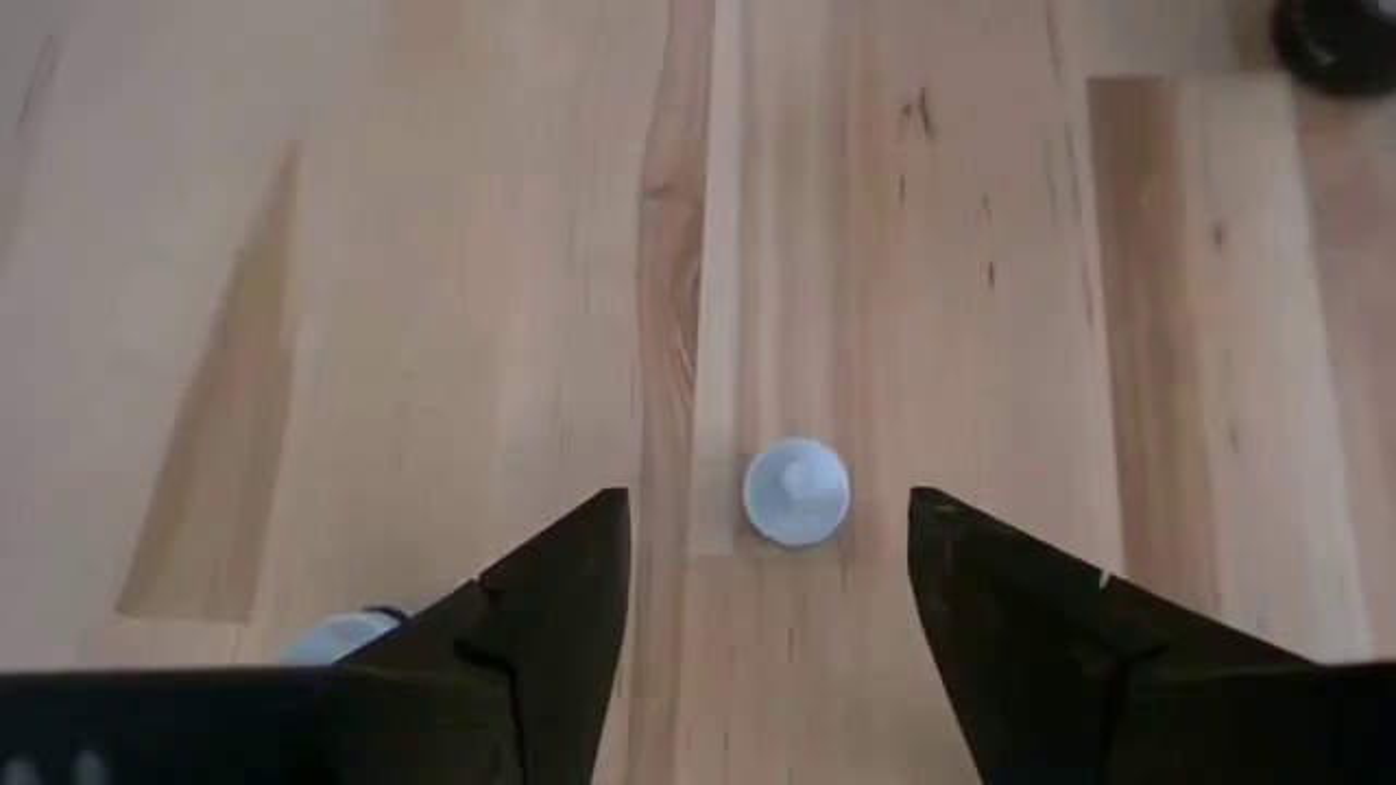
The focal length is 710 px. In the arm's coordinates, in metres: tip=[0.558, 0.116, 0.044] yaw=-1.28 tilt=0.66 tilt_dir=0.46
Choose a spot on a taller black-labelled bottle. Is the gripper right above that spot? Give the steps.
Taller black-labelled bottle: at (1336, 33)
Spot straight below the gripper: (781, 538)
Error right in the picture ≈ 0.122 m
Error up in the picture ≈ 0.107 m
Picture right, in the arm's axes = (cos(yaw), sin(yaw)) = (cos(-1.28), sin(-1.28)) = (0.287, -0.958)
Picture up, in the arm's axes = (-sin(yaw), cos(yaw)) = (0.958, 0.287)
Move = error right × picture right + error up × picture up = 0.122 × (0.287, -0.958) + 0.107 × (0.958, 0.287) = (0.138, -0.086) m
Goal = tip + move = (0.558, 0.116) + (0.138, -0.086) = (0.696, 0.030) m
Distance to move = √(0.138² + (-0.086)²) = 0.163 m
Lined up (within 0.02 m)? 0.163 ≥ 0.02, so no
